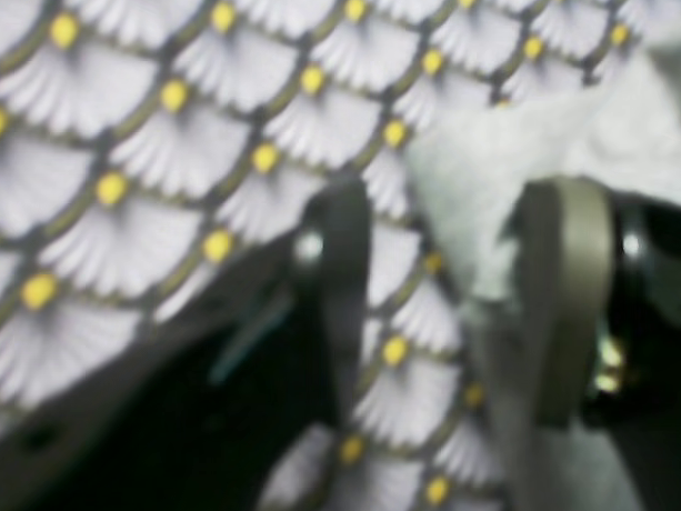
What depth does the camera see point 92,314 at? 5.8 inches
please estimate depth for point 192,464 3.1 inches
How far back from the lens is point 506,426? 6.1 inches
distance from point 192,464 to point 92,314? 3.1 inches
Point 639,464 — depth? 3.4 inches
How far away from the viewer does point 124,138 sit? 6.2 inches
